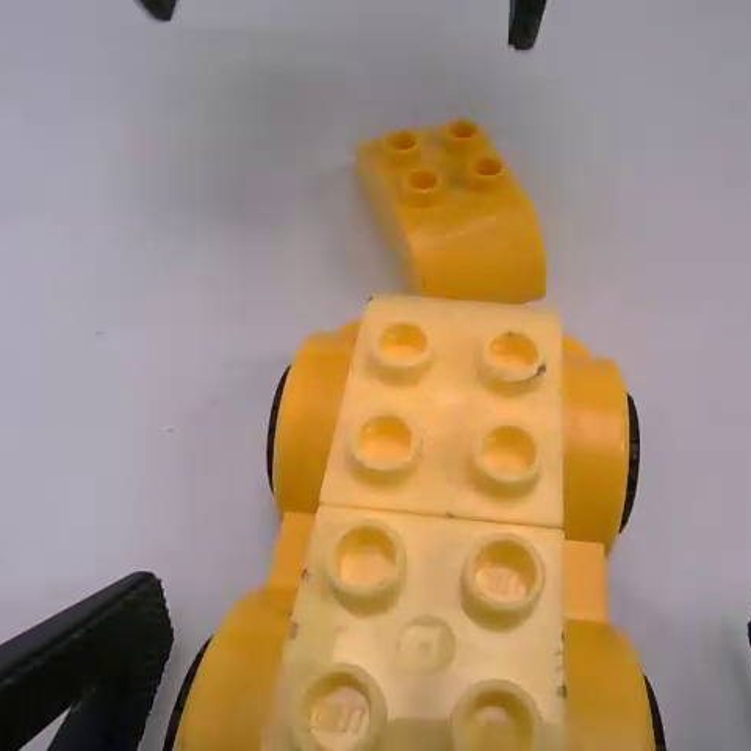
- What move in the plane normal to the approach direction makes the tool tip face the loose yellow block at [477, 252] head-on?
- 0.4 centimetres right and 3.8 centimetres up to line up with the loose yellow block at [477, 252].
- How much left-right adjustment before the fingers are lined up with the yellow car at [438, 487]?
- Maybe 0.3 centimetres left.
- How much more must the gripper move forward for its fingers to be level with the loose yellow block at [477, 252]?
- Around 6.7 centimetres to go.
- Find the depth of the yellow car at [438, 487].
- Its depth is about 7.9 centimetres.
